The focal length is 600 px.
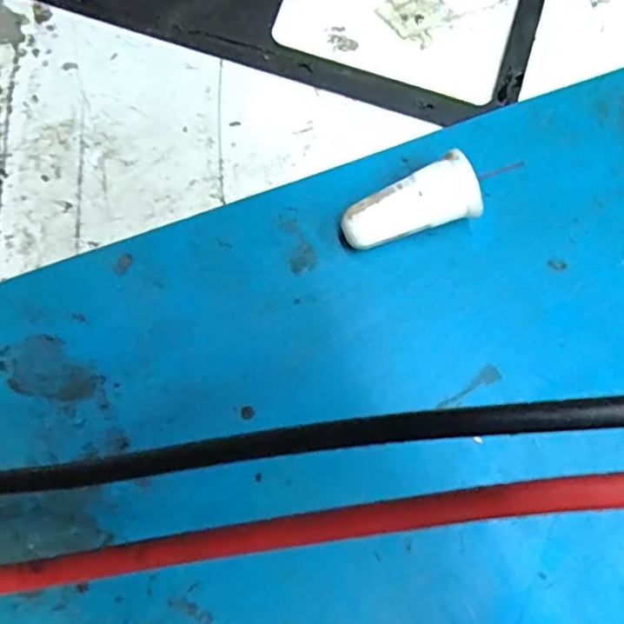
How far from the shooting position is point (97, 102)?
0.109m

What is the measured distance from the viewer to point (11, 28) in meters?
0.109

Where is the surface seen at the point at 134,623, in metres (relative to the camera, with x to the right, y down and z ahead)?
(-0.027, 0.048, 0.091)

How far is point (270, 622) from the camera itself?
0.092m

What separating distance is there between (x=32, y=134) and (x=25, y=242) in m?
0.020

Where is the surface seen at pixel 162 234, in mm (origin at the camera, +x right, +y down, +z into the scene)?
(-26, -13, 103)

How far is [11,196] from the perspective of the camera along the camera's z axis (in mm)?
104

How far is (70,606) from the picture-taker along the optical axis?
9.1 centimetres

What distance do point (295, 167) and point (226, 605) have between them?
7.4 cm

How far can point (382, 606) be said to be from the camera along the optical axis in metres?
0.094

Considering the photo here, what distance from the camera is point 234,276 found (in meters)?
0.102

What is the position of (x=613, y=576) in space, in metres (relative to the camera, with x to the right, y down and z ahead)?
(0.048, 0.043, 0.096)

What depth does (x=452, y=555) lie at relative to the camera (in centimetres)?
9.6

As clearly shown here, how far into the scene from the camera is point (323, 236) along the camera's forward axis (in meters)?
0.104

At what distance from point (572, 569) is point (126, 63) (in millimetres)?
117

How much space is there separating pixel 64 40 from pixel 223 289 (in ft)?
0.186
